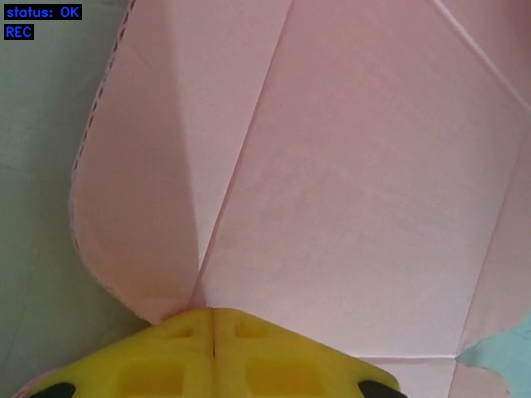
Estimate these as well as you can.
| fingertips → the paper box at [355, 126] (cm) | 6 |
